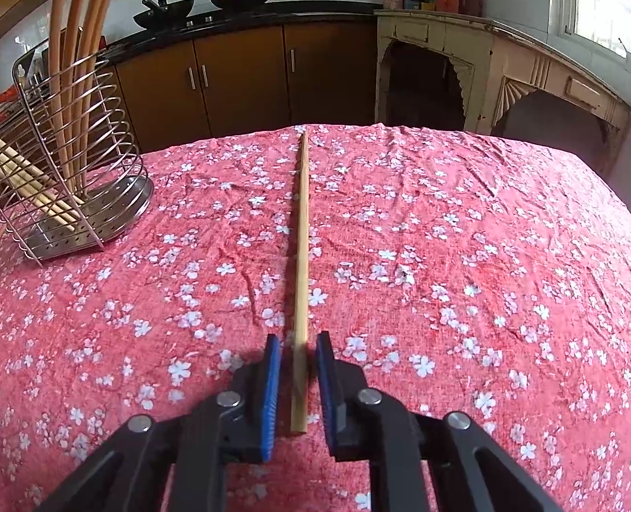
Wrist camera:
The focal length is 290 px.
chopstick (x, y): (300, 295)
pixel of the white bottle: no white bottle visible
